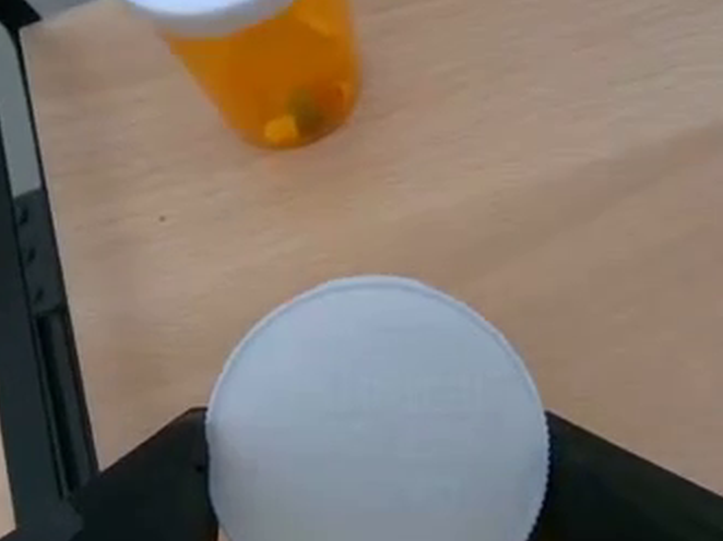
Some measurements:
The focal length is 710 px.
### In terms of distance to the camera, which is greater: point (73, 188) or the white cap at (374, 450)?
Point (73, 188)

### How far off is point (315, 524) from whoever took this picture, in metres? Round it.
Approximately 0.09 m

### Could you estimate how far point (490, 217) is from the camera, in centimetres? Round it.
Approximately 16 cm

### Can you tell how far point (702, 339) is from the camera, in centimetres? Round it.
Approximately 15 cm

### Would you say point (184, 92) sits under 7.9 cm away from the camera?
No

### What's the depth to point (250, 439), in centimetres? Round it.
Approximately 9 cm

